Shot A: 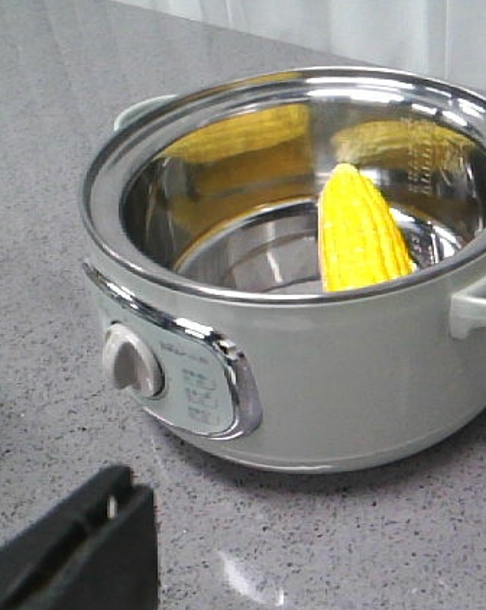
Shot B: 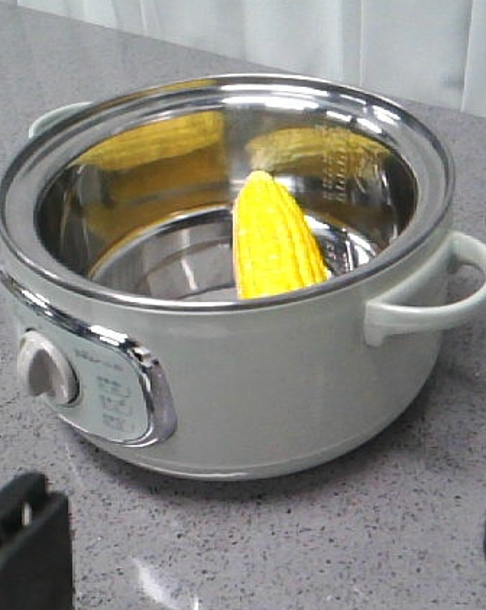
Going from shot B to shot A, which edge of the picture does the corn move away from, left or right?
Left
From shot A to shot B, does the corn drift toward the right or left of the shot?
Left
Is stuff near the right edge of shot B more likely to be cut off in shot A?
Yes
